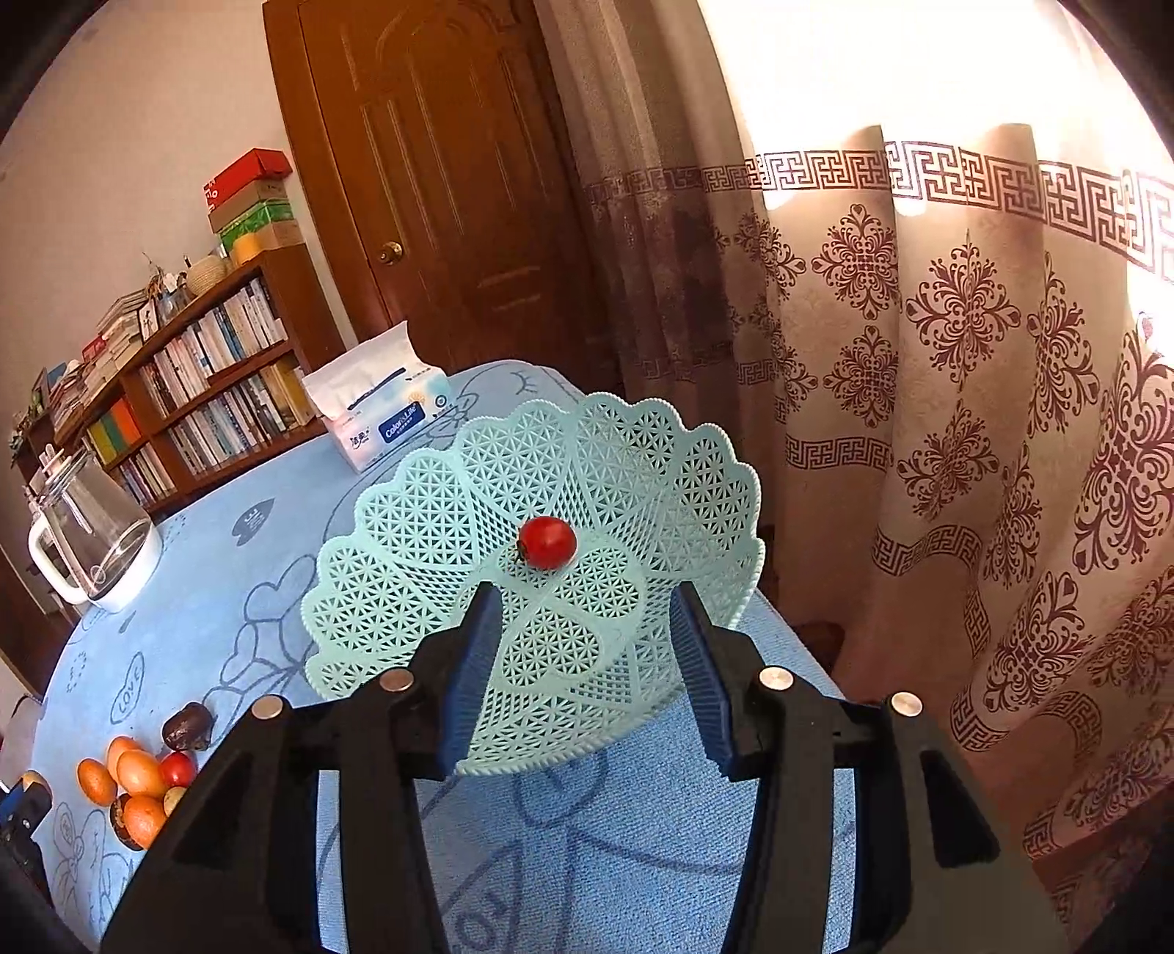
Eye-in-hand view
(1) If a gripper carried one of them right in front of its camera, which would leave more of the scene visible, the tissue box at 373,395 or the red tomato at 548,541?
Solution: the red tomato
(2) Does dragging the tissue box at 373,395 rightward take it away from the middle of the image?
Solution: no
